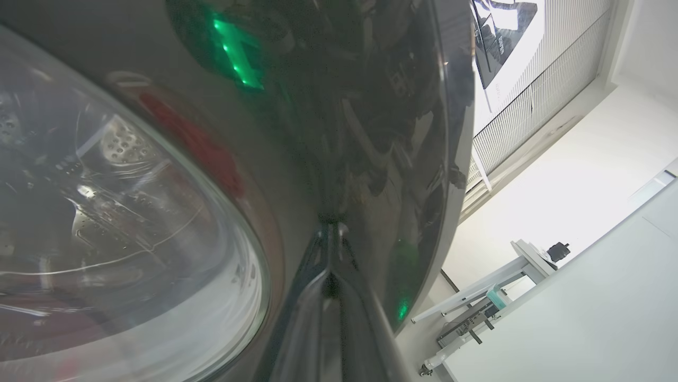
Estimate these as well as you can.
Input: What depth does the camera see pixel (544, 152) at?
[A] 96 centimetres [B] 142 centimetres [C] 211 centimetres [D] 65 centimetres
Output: C
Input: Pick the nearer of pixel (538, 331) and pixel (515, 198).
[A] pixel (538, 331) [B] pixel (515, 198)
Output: A
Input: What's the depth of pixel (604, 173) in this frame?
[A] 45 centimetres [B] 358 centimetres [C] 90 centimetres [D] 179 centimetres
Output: D
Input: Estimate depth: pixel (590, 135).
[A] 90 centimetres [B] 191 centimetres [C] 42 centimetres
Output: B
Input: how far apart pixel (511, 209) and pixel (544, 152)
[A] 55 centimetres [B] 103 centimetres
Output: A
